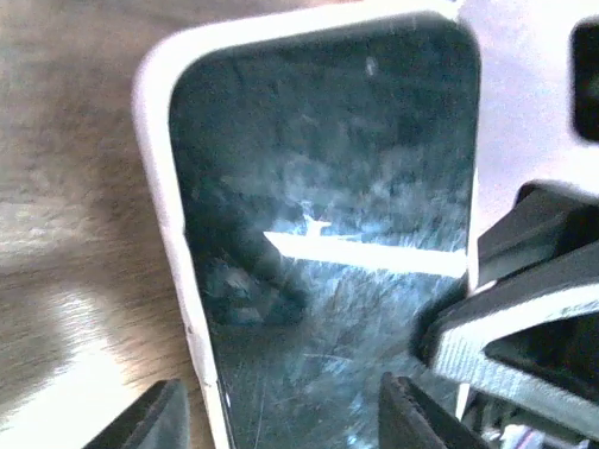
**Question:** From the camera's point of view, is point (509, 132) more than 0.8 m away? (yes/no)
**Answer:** no

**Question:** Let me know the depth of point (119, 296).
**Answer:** around 0.107 m

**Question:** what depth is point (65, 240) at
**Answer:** around 0.094 m

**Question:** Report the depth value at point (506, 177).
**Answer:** around 0.342 m

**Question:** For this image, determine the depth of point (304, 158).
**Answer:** around 0.091 m

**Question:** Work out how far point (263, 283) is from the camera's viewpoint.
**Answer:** around 0.094 m

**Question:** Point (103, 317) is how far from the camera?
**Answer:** around 0.104 m

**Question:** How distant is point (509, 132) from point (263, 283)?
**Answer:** around 0.289 m

